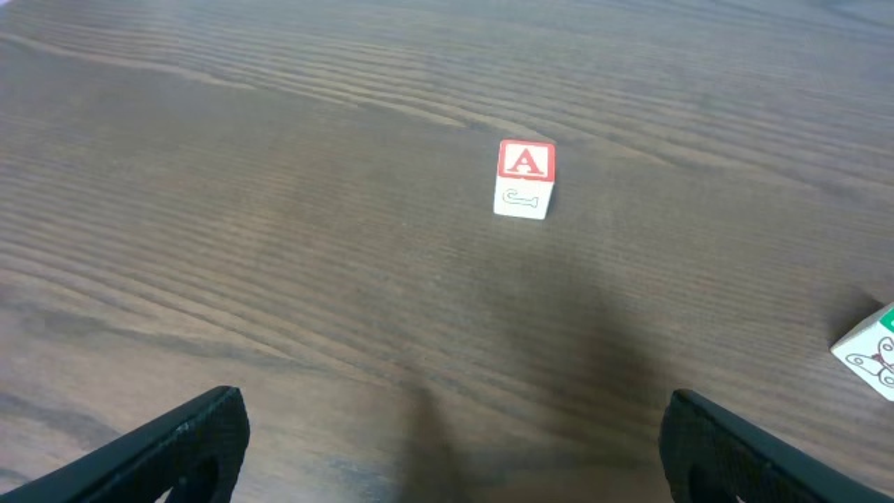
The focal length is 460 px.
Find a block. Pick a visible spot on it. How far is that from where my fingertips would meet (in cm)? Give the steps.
Where the fingertips would meet: at (445, 413), depth ≈ 9.5 cm
Block: at (525, 166), depth ≈ 24.0 cm
Forward = object depth - fingertip depth = 24.0 - 9.5 = 14.5 cm
Right of the fingertips ≈ 4.1 cm
Down from the fingertips ≈ -7.9 cm
Total distance = √(forward² + right² + down²) = √(14.5² + 4.1² + (-7.9)²) = 17.0 cm
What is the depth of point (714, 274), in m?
0.237
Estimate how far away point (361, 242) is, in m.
0.252
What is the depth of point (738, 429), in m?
0.074
